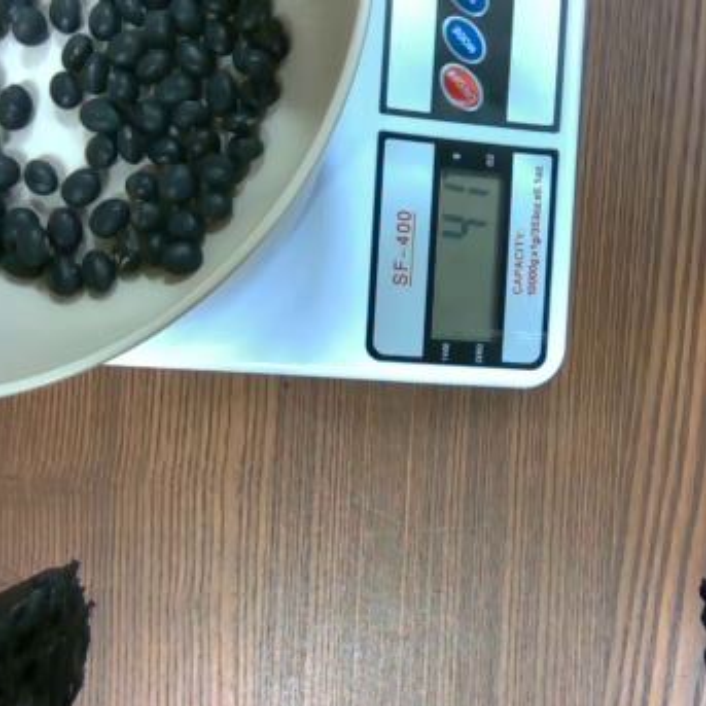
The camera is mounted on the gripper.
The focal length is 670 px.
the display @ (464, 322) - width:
19 mm
